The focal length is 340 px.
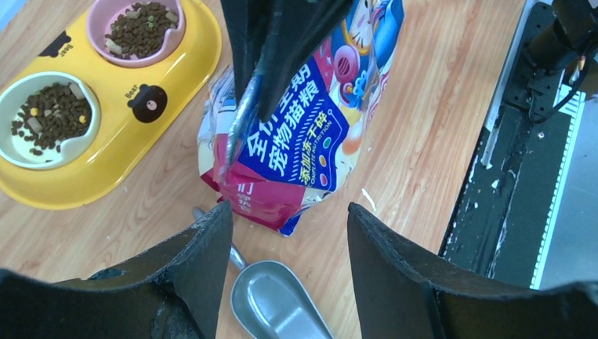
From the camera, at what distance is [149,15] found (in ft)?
1.558

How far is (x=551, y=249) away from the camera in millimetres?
459

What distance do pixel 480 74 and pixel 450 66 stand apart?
0.161 ft

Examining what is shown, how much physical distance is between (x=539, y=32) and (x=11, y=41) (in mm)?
786

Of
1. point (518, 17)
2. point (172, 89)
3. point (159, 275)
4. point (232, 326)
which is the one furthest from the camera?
point (518, 17)

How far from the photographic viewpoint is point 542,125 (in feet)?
1.653

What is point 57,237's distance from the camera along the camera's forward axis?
0.424 metres

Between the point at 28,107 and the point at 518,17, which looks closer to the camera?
the point at 28,107

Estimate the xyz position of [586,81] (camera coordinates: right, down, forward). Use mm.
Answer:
(447, -137, 529)

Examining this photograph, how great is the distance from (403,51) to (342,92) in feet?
0.893

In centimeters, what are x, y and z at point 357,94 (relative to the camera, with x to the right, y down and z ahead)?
(5.7, -7.3, 33.0)

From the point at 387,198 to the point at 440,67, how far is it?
0.227 metres

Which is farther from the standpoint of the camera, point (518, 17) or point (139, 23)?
point (518, 17)

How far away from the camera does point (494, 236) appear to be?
0.459 meters

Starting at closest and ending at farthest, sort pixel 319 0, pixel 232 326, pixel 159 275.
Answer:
pixel 159 275 → pixel 319 0 → pixel 232 326

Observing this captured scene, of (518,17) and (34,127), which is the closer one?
(34,127)

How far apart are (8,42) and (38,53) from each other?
0.159 ft

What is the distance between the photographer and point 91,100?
16.16 inches

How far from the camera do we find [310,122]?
0.948ft

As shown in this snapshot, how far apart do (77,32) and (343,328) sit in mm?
525

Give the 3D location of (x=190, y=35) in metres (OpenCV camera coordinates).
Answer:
(-0.150, -0.183, 0.460)

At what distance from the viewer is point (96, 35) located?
1.485ft

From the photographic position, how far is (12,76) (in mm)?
476
